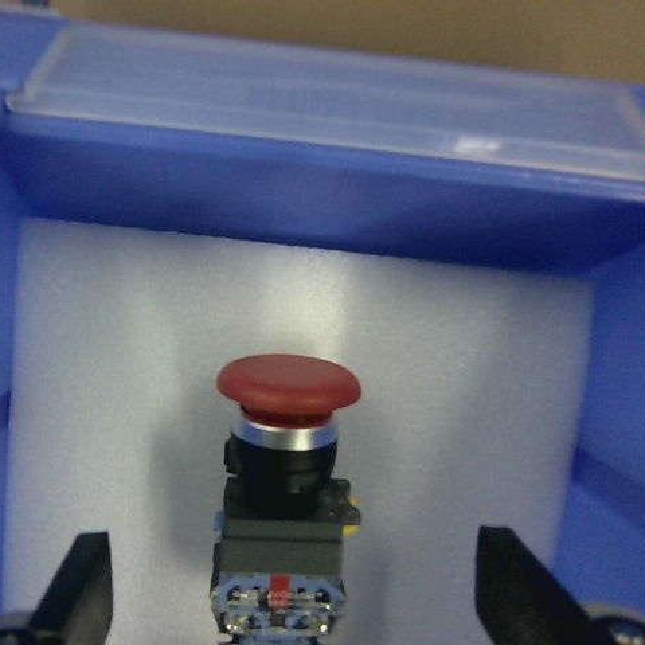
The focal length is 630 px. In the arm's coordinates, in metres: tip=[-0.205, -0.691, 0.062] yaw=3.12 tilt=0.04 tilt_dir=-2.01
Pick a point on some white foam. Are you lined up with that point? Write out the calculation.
White foam: pixel (466, 356)
Spot straight below the gripper: (290, 545)
Gap right in the image ≈ 0.057 m
Gap up in the image ≈ 0.043 m
Image right, in the arm's axes = (cos(yaw), sin(yaw)) = (cos(3.12), sin(3.12)) = (-1.000, 0.022)
Image up, in the arm's axes = (-sin(yaw), cos(yaw)) = (-0.022, -1.000)
Move = gap right × image right + gap up × image up = 0.057 × (-1.000, 0.022) + 0.043 × (-0.022, -1.000) = (-0.058, -0.042) m
Goal = tip + move = (-0.205, -0.691) + (-0.058, -0.042) = (-0.263, -0.733) m
Distance to move = √((-0.058)² + (-0.042)²) = 0.072 m
Lined up (within 0.02 m)? 0.072 ≥ 0.02, so no
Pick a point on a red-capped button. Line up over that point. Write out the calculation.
Red-capped button: pixel (282, 389)
Spot straight below the gripper: (290, 545)
Gap right in the image ≈ -0.001 m
Gap up in the image ≈ 0.040 m
Image right, in the arm's axes = (cos(yaw), sin(yaw)) = (cos(3.12), sin(3.12)) = (-1.000, 0.022)
Image up, in the arm's axes = (-sin(yaw), cos(yaw)) = (-0.022, -1.000)
Move = gap right × image right + gap up × image up = -0.001 × (-1.000, 0.022) + 0.040 × (-0.022, -1.000) = (0.000, -0.040) m
Goal = tip + move = (-0.205, -0.691) + (0.000, -0.040) = (-0.205, -0.731) m
Distance to move = √(0.000² + (-0.040)²) = 0.040 m
Lined up before moving (within 0.02 m)? 0.040 ≥ 0.02, so no
